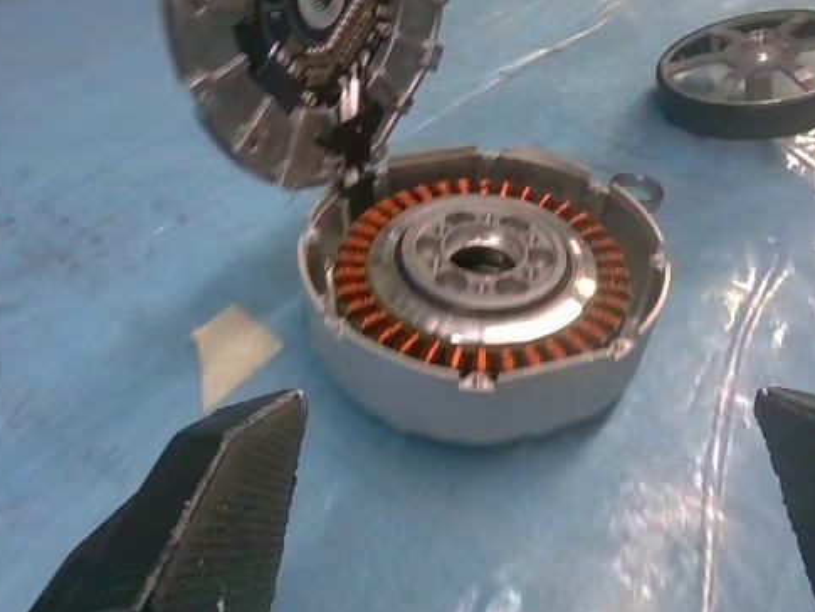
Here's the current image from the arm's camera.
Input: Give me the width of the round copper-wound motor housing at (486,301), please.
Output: Approx. 0.089 meters
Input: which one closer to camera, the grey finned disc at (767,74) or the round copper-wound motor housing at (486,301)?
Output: The round copper-wound motor housing
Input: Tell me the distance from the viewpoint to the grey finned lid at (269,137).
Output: Approx. 0.159 meters
